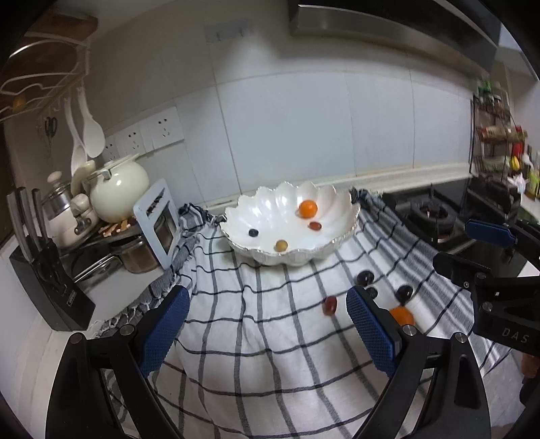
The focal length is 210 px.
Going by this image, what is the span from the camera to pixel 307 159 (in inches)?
20.70

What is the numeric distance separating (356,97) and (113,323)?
77.5 centimetres

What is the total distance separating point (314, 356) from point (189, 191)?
0.48 metres

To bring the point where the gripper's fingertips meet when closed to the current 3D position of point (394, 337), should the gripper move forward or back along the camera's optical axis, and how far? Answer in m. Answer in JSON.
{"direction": "back", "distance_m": 0.069}

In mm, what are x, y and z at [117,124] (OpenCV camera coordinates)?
(-394, -274, 386)

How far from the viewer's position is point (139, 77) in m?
0.34

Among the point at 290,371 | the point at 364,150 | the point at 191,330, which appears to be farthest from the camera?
the point at 364,150

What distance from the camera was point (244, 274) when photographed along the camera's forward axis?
367mm

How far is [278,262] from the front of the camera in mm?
334

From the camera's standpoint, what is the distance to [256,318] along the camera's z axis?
0.29 meters

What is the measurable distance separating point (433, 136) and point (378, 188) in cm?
33.5

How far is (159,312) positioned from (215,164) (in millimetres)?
472

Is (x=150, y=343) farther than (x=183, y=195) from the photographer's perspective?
No

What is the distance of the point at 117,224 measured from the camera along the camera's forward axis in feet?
1.23

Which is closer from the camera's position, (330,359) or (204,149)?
(330,359)

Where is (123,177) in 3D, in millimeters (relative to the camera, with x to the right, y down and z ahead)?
(-299, -107, 345)

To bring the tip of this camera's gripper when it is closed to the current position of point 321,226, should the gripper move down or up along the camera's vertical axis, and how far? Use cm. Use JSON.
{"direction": "up", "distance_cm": 4.2}

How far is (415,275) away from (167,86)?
0.65m

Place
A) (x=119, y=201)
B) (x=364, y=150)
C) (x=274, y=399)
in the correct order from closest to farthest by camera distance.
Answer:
(x=274, y=399)
(x=119, y=201)
(x=364, y=150)

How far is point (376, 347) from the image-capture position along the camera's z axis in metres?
0.07

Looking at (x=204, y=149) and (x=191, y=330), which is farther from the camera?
(x=204, y=149)

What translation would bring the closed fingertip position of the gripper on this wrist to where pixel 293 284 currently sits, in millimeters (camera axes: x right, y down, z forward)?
(43, 57, 204)

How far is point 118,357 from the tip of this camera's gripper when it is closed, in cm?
9.8

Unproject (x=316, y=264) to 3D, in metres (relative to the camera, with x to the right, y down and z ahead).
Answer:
(0.087, 0.064, 0.365)

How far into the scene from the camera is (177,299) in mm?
96

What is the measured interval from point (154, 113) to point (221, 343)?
1.689 feet

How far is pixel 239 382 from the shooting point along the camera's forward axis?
0.682ft
